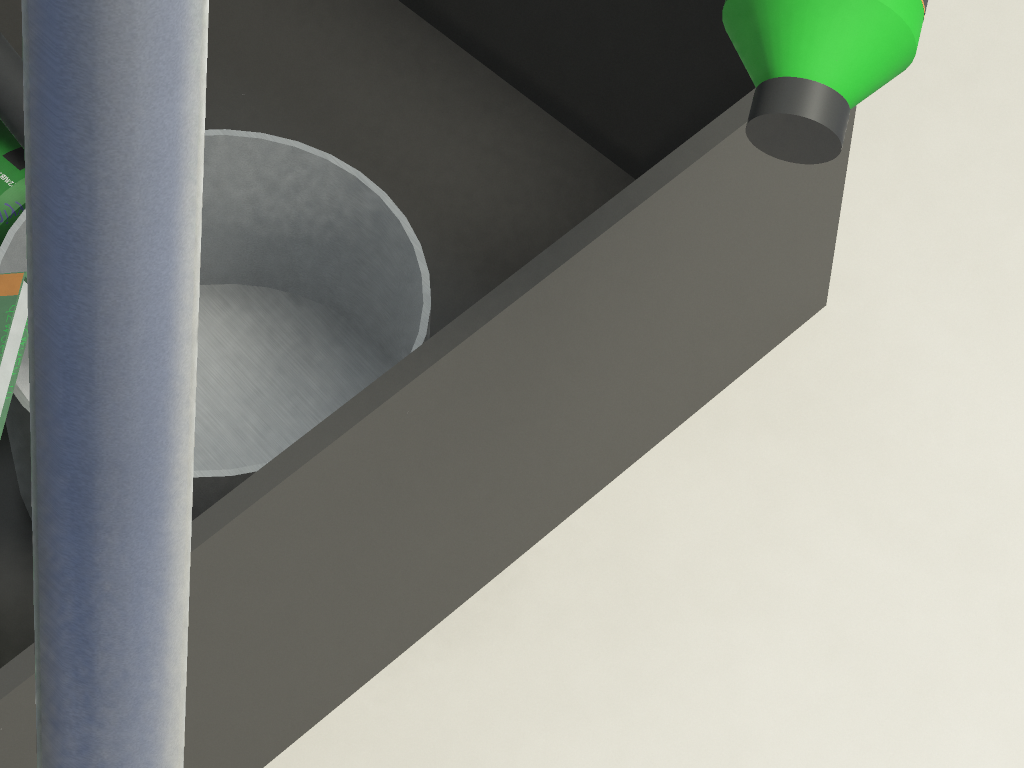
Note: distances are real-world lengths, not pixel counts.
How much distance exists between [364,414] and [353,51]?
36.5cm

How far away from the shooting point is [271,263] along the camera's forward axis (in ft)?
4.661

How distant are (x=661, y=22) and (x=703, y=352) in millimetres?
136

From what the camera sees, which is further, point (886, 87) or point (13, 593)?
point (886, 87)

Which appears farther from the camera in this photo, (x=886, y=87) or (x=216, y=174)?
(x=886, y=87)

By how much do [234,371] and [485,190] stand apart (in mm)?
146

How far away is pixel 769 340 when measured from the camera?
1.423 meters

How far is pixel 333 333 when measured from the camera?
1.420m

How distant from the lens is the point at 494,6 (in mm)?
1485

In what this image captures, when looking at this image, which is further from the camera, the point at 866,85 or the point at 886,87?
the point at 886,87

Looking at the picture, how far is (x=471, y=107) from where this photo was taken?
150.5 cm

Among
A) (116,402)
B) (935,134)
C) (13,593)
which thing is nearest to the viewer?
(116,402)

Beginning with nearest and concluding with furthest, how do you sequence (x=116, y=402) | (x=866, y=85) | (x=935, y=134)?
(x=116, y=402) → (x=866, y=85) → (x=935, y=134)

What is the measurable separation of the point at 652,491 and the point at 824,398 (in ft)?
0.284

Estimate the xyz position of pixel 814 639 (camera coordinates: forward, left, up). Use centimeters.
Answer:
(134.5, -11.8, -10.0)

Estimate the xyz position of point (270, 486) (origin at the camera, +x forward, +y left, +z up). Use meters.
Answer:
(1.175, 0.082, -0.035)

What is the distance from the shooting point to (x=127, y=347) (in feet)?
2.597

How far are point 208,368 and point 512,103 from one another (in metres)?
0.197

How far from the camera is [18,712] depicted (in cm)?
113.6

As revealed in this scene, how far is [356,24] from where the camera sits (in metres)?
1.533

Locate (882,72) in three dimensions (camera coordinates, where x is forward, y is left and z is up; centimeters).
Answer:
(105.6, -11.4, 9.6)

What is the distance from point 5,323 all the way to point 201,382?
15.4 centimetres

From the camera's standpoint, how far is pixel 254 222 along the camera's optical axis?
4.602 ft
